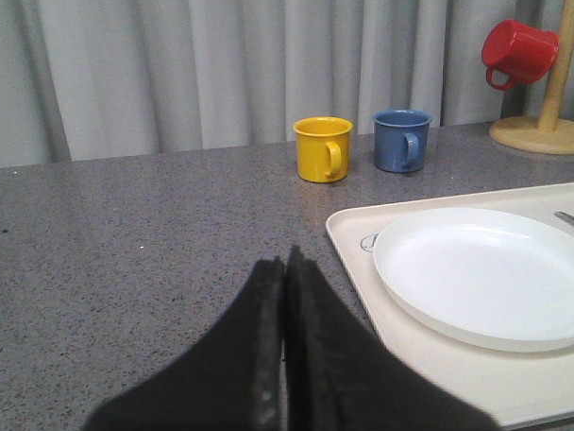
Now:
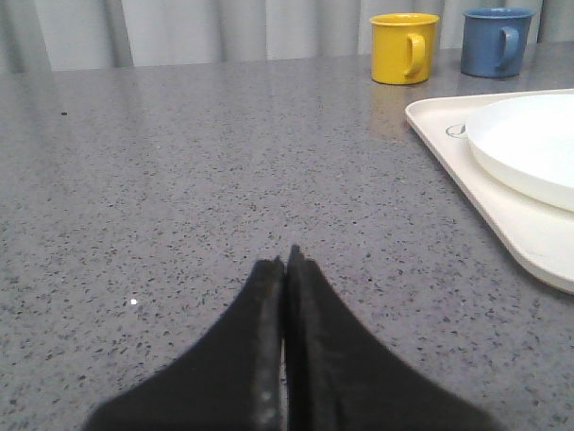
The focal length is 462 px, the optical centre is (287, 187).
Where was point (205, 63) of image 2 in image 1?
[142, 155]
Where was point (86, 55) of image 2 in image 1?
[21, 150]
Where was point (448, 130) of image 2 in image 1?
[362, 243]
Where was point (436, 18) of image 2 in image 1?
[350, 125]
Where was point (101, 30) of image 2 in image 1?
[37, 127]
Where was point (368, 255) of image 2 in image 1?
hidden
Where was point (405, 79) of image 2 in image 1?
[327, 179]
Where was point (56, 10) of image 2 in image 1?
out of view
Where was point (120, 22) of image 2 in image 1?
[56, 117]
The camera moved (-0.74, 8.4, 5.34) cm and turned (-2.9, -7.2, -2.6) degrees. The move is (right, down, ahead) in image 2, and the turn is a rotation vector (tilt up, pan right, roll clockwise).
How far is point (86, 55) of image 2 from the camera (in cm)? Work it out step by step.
Same point in image 1: (21, 150)
Lens distortion: small
Corrected for the turn = (21, 150) rotated by (2.9, 7.2, 2.6) degrees = (94, 119)
Disparity in y = 119 - 55 = 64 px
Pixels from centre = 119 - 187 = -68 px
Depth = (focal length * move down - pixels from centre * move ahead) / disparity = (462 * 8.4 - (-68) * 5.34) / 64 = (3880.8 - (-363.12)) / 64 = 4243.92 / 64 = 66.3 cm
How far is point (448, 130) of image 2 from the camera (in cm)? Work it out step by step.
Same point in image 1: (362, 243)
Lens distortion: small
Corrected for the turn = (362, 243) rotated by (2.9, 7.2, 2.6) degrees = (420, 225)
Disparity in y = 225 - 130 = 95 px
Pixels from centre = 225 - 187 = 38 px
Depth = (focal length * move down - pixels from centre * move ahead) / disparity = (462 * 8.4 - 38 * 5.34) / 95 = (3880.8 - 202.92) / 95 = 3677.88 / 95 = 38.7 cm
